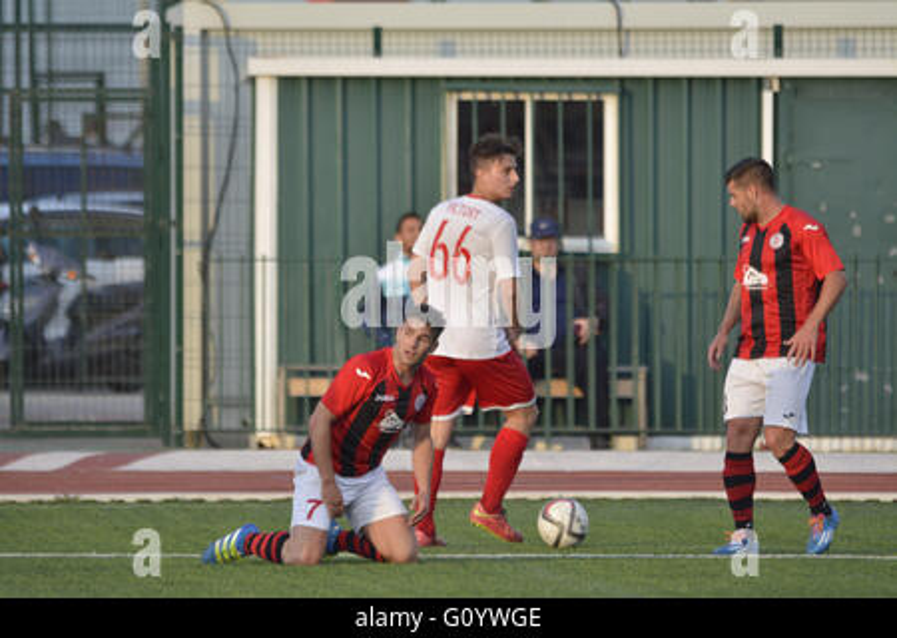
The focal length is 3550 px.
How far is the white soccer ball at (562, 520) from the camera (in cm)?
1843.7
